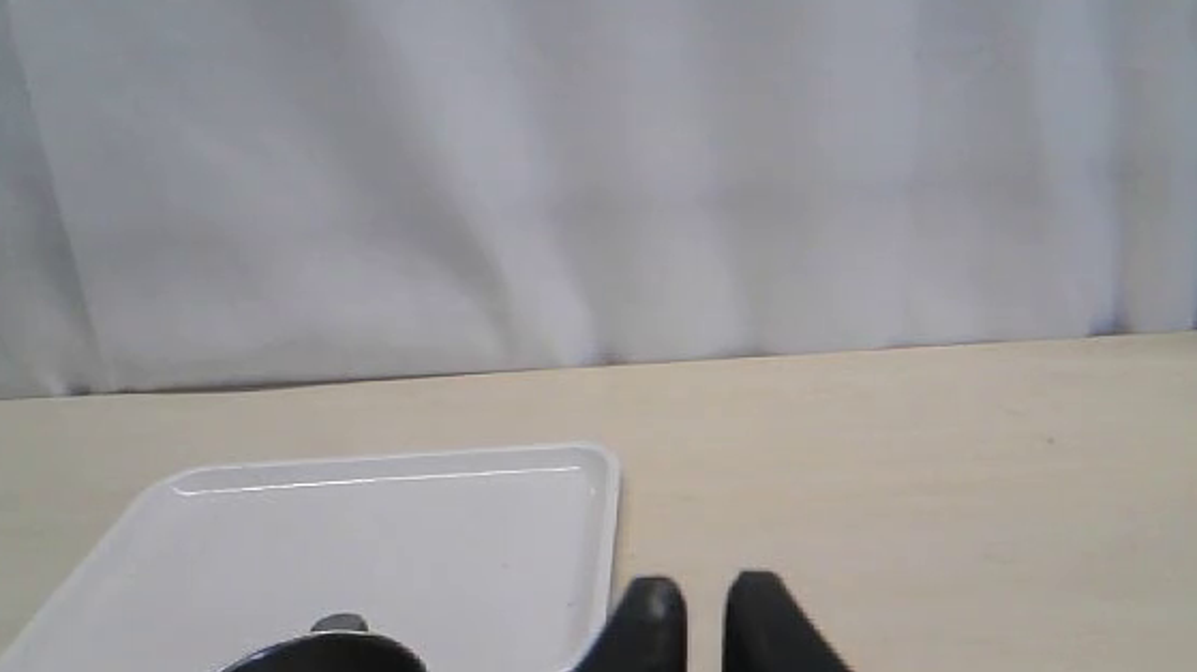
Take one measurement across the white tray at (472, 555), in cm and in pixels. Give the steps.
Actual size ~ 27.7 cm
Edge pixels: (45, 604), (612, 566)
Apparent size = sqrt((612 - 45)**2 + (604 - 566)**2) = 568 px
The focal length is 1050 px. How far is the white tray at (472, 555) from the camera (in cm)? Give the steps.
Distance = focal length * actual size / apparent size = 1050 * 27.7 / 568 = 51.2 cm
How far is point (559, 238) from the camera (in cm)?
69.3
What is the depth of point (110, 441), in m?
0.690
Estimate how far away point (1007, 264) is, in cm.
70.0
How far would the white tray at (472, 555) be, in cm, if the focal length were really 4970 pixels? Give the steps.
Distance = focal length * actual size / apparent size = 4970 * 27.7 / 568 = 242.4 cm
